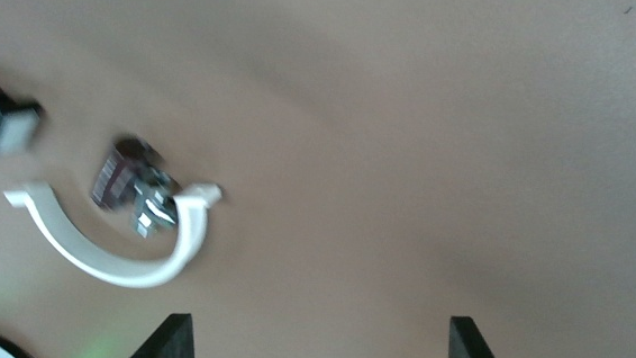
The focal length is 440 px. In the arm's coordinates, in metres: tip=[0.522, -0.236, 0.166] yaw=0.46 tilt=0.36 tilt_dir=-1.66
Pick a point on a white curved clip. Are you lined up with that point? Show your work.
White curved clip: at (116, 270)
Spot straight below the gripper: (379, 169)
Offset right in the picture ~ -0.243 m
Offset up in the picture ~ -0.112 m
Picture right, in the arm's axes = (cos(yaw), sin(yaw)) = (cos(0.46), sin(0.46)) = (0.896, 0.444)
Picture up, in the arm's axes = (-sin(yaw), cos(yaw)) = (-0.444, 0.896)
Move = offset right * picture right + offset up * picture up = -0.243 * (0.896, 0.444) + (-0.112) * (-0.444, 0.896) = (-0.168, -0.208) m
New position = tip + move = (0.522, -0.236) + (-0.168, -0.208) = (0.354, -0.444) m
Distance to move = sqrt((-0.168)**2 + (-0.208)**2) = 0.267 m
Lined up (within 0.02 m)? 0.267 >= 0.02, so no
